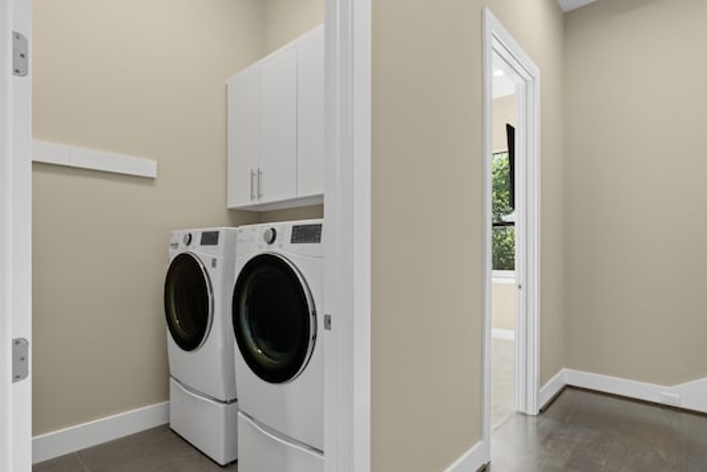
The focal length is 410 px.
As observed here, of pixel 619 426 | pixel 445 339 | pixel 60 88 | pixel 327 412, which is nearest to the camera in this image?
pixel 327 412

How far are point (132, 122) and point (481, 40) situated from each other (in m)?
1.98

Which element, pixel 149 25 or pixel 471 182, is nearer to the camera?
pixel 471 182

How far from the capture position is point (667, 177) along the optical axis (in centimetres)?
297

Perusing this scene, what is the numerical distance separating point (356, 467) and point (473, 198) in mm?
1322

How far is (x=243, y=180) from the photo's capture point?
8.94 ft

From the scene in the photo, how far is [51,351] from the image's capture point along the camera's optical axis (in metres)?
2.03

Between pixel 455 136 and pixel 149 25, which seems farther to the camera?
pixel 149 25

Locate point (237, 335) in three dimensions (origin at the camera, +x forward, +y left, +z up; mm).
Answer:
(1768, 512, -439)

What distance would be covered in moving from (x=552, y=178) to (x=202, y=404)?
2797 mm

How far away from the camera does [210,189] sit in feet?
9.11

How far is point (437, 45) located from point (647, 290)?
2436mm

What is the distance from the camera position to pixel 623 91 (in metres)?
3.15

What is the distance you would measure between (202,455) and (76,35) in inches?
91.7

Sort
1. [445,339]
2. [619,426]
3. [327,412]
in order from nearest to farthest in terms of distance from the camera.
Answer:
[327,412]
[445,339]
[619,426]

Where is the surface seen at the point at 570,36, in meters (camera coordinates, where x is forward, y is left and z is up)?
(3.41, -1.71, 1.57)

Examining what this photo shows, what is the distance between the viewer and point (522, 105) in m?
2.88

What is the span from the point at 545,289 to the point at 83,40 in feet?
10.7

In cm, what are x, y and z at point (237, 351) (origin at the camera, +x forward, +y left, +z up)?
(181, 53, -52)

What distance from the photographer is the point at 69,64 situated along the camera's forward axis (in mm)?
2153

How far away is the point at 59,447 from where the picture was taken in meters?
2.00

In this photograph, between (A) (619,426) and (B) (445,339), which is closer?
(B) (445,339)

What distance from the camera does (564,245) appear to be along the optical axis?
337 cm
